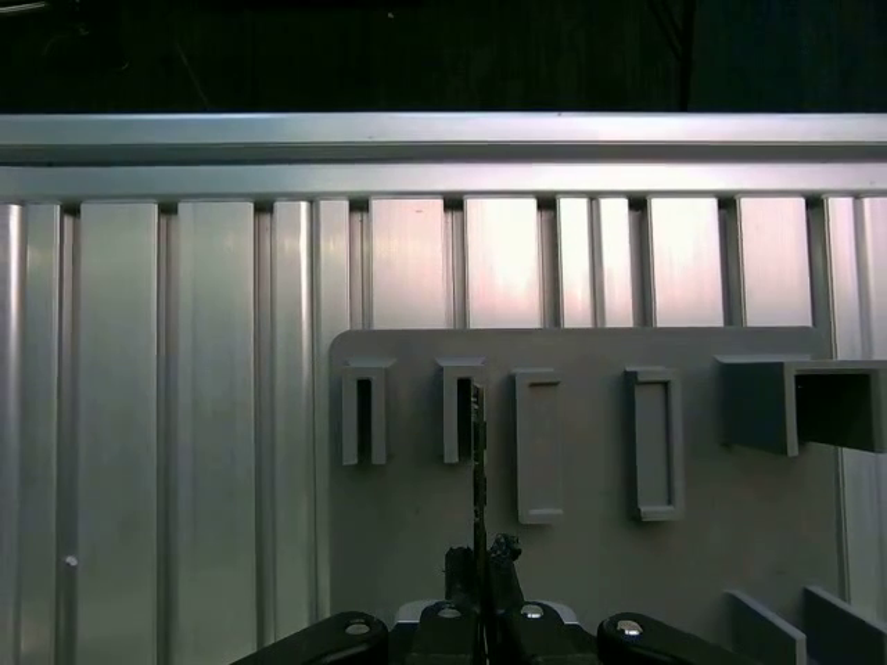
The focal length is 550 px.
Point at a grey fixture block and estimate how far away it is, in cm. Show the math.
Location: (654, 387)
Opposite edges: (653, 368), (659, 520)
Span in pixels = √((659 − 653)² + (520 − 368)²) = 152 px
Physical span ≈ 5.8 cm
Distance = focal length × physical span ÷ span in pixels = 550 × 5.8 ÷ 152 = 21.0 cm
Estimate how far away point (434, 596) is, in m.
0.22
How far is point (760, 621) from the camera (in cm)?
20.1
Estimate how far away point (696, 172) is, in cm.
23.5
